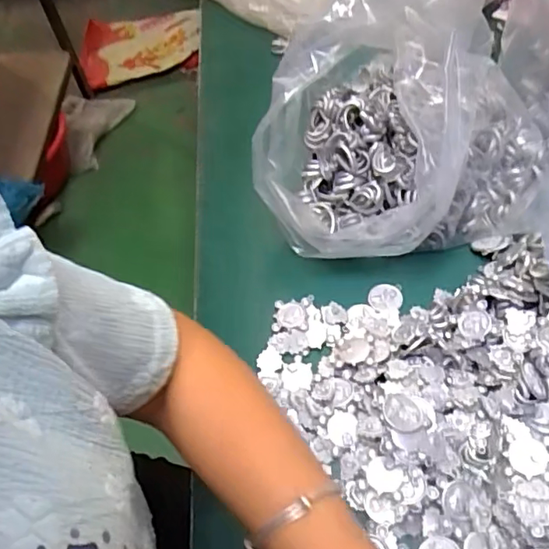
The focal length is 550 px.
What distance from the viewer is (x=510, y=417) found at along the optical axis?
1.293ft

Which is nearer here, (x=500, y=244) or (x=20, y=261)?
(x=20, y=261)

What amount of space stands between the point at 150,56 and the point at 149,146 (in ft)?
1.241

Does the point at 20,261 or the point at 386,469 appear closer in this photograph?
the point at 20,261

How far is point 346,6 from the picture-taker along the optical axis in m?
0.437

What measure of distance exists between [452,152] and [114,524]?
34.3cm

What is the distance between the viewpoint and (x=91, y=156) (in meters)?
1.746

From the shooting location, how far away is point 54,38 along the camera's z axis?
1916mm

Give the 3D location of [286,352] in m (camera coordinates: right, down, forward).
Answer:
(0.010, 0.064, 0.455)

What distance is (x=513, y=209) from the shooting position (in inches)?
19.64

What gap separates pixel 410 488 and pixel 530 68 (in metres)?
0.444

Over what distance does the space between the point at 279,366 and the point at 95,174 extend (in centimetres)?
164.8

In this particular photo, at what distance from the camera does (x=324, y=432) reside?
408mm

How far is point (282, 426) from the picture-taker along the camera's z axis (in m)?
0.329

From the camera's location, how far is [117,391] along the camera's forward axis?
0.306 metres

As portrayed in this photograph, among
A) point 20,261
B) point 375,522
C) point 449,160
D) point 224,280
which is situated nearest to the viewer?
point 20,261

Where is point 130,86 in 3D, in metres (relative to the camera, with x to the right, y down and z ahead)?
(-0.504, -0.657, 1.969)

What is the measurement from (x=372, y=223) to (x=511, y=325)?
0.445 feet

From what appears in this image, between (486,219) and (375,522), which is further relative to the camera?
(486,219)

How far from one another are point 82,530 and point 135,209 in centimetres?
183.0

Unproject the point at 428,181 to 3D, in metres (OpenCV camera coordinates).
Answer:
(0.123, -0.074, 0.444)

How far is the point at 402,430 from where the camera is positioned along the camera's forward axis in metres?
0.378

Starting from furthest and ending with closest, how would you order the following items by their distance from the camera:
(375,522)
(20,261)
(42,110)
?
(42,110), (375,522), (20,261)
